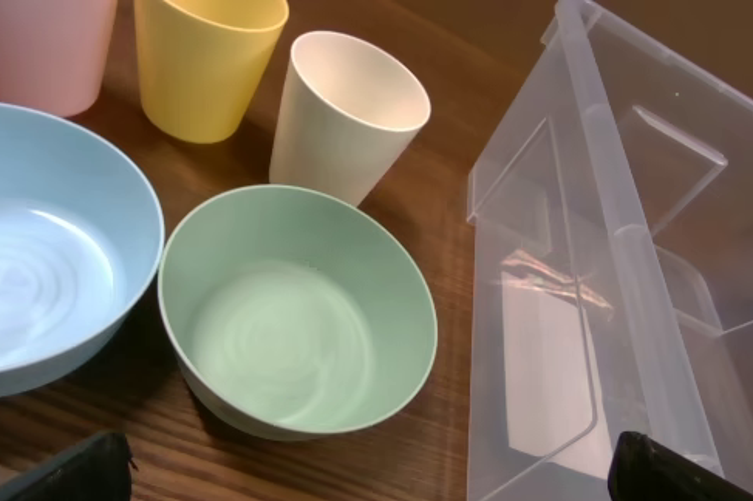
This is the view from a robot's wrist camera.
Should someone behind the camera, looking the same way, grab the container @ x=667, y=211 with their right or left hand if they want to reach across their body?
=> left
Should the operator aim the camera further right or left to push the container @ x=667, y=211 out of the frame sooner?
=> left
